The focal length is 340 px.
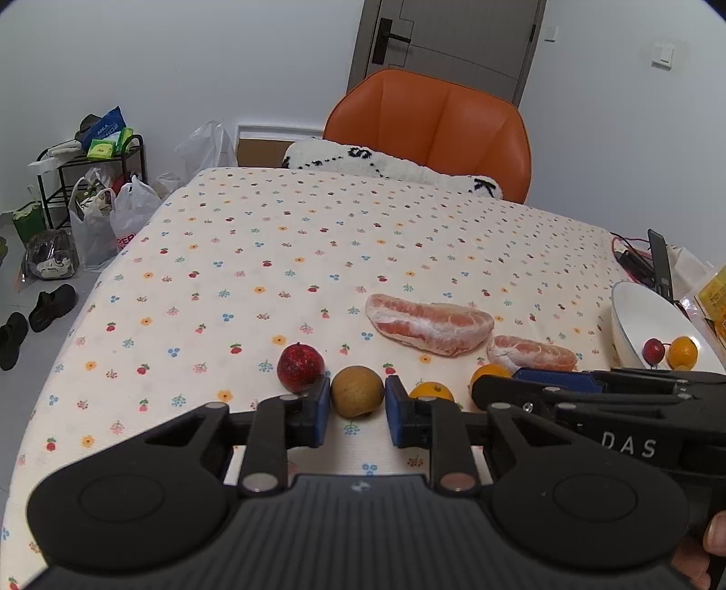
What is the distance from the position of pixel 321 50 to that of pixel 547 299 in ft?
4.88

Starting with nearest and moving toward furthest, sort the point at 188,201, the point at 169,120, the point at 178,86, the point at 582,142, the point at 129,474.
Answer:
the point at 129,474, the point at 188,201, the point at 582,142, the point at 178,86, the point at 169,120

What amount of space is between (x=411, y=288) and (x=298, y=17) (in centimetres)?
151.5

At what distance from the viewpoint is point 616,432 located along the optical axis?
78 mm

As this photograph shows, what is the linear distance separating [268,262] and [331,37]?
4.801ft

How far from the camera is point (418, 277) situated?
10.52 inches

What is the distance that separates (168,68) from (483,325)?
5.641 feet

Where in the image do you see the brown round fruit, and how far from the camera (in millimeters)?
[356,391], 152 millimeters

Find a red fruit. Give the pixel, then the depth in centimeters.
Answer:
(300,367), 16.0 centimeters

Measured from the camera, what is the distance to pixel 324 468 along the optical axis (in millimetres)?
141

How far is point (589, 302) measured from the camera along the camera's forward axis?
0.29 m

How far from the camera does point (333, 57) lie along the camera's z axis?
1.22 m

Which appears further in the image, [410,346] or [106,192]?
[106,192]

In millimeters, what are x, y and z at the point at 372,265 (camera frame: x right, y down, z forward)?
(10, -31, 269)

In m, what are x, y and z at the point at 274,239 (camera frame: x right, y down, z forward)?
(-0.072, -0.053, 0.273)

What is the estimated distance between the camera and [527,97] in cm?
133.4

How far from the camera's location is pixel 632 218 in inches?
33.28

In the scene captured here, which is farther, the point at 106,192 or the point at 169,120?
the point at 169,120

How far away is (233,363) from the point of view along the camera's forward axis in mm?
174
